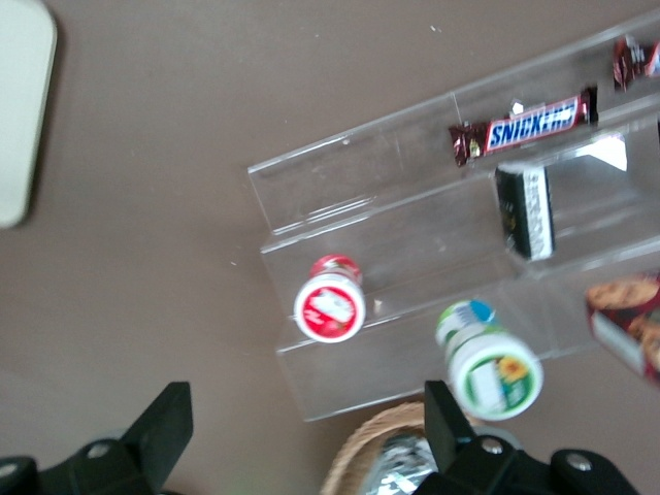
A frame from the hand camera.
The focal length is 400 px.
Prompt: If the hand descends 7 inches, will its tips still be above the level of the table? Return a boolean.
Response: true

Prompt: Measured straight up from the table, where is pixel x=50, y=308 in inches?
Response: 0.0 inches

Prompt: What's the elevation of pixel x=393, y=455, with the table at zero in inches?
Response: 3.1 inches

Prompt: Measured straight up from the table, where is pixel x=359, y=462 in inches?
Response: 1.0 inches

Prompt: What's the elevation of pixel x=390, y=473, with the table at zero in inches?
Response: 3.5 inches

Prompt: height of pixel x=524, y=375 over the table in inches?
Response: 9.2 inches

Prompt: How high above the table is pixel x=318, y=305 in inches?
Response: 6.8 inches

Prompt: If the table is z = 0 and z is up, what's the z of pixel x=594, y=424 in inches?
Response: 0.0 inches

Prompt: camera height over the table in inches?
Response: 18.3 inches

